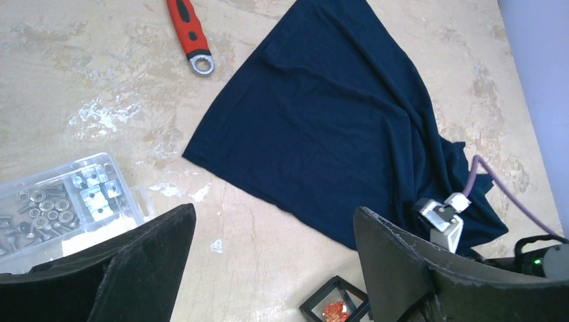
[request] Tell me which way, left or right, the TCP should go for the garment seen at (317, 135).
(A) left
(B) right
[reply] (B) right
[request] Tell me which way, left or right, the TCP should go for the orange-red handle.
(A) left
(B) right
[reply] (A) left
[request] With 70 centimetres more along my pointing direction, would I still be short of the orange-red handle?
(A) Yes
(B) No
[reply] (B) No
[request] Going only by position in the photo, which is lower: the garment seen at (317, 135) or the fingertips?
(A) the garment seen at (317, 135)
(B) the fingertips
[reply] (B) the fingertips
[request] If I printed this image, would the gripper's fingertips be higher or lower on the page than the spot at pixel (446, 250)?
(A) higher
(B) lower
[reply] (A) higher
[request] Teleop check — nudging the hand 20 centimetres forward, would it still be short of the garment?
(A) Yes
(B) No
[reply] (A) Yes
